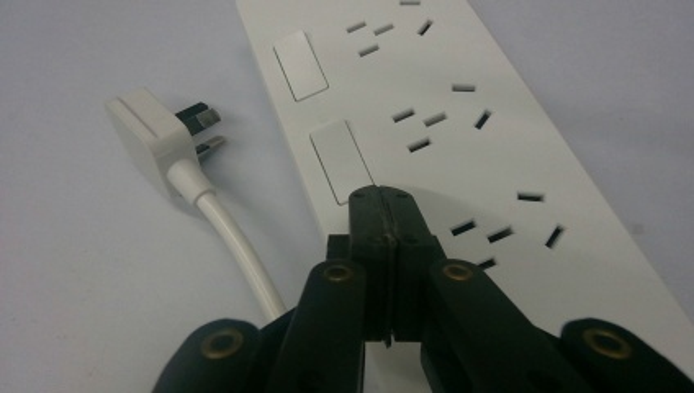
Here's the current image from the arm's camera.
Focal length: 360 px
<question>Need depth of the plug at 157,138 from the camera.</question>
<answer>12.6 cm</answer>
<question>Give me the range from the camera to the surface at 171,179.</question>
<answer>13.4 cm</answer>
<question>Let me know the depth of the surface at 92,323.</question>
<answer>14.5 cm</answer>
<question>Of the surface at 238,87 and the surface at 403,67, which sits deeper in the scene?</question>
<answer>the surface at 238,87</answer>
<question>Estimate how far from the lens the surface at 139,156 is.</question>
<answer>13.9 cm</answer>
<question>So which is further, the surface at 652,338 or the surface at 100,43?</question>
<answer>the surface at 100,43</answer>
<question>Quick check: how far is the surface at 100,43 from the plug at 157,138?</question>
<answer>11.5 cm</answer>
